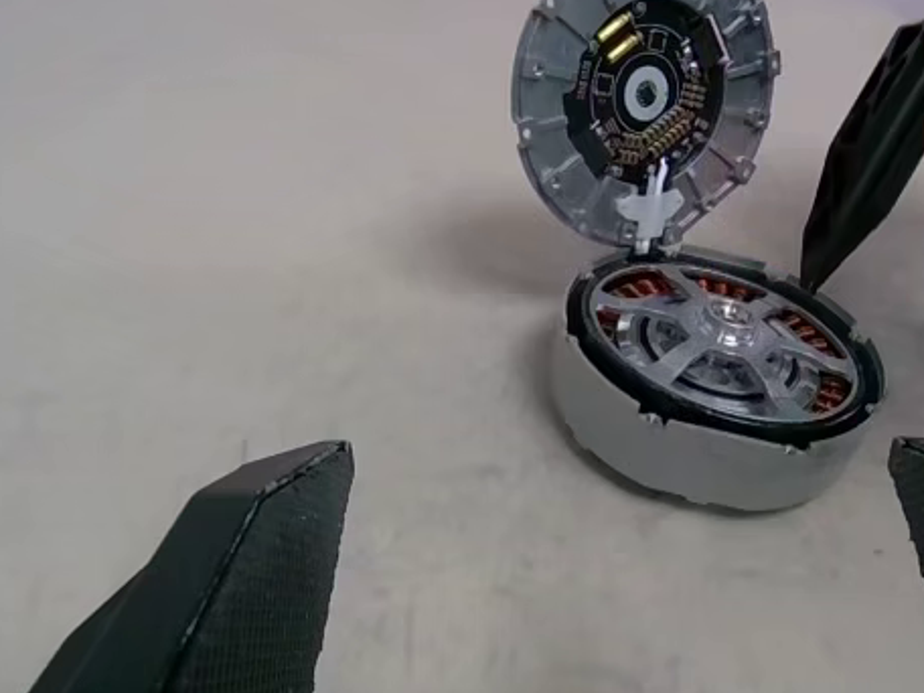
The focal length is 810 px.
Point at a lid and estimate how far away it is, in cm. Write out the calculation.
Pixel: (647, 61)
Edge pixels: (520, 46), (767, 119)
Size in the image = sqrt((767 - 520)^2 + (119 - 46)^2) = 258 px
Real size ≈ 7.3 cm
Distance = focal length * real size / size in the image = 810 * 7.3 / 258 = 22.9 cm
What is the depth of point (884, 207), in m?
0.226
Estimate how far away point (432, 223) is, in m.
0.286
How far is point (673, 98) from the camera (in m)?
0.224
